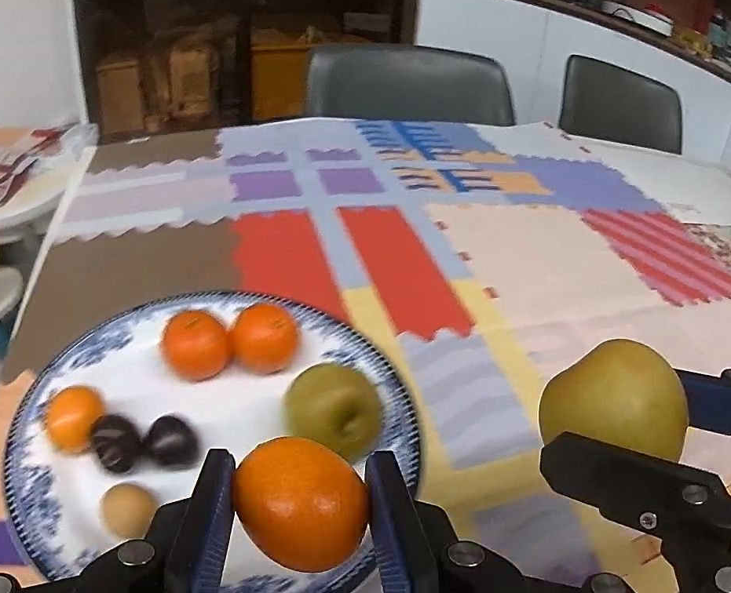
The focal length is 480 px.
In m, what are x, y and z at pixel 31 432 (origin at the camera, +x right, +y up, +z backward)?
(-0.177, -0.070, -0.205)

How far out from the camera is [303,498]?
0.10 meters

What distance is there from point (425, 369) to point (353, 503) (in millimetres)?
196

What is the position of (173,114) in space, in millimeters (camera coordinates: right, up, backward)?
(-524, 527, -1221)

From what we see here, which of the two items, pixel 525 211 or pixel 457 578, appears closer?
pixel 457 578

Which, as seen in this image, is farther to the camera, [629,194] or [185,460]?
[629,194]

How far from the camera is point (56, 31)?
43.08 inches

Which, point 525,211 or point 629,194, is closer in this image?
point 525,211

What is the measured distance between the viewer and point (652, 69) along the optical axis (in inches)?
51.33

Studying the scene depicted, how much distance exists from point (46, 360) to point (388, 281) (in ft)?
0.82

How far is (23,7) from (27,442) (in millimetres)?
1511

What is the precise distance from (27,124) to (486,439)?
1.65 metres

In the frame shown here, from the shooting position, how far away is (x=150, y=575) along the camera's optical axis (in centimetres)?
6.5

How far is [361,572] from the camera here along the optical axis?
0.575 ft

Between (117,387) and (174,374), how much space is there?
0.116 ft

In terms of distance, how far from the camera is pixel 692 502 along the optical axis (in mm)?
85

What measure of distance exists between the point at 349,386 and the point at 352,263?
0.17m

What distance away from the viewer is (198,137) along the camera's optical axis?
1.905ft

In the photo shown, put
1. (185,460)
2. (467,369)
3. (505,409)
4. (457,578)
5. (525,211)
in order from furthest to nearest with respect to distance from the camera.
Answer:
(525,211)
(467,369)
(505,409)
(185,460)
(457,578)

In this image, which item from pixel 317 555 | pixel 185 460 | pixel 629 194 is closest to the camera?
pixel 317 555

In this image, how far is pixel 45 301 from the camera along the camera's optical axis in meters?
0.30

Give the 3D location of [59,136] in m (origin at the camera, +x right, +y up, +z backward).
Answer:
(-0.846, 0.481, -1.119)

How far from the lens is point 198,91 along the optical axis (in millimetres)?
1202
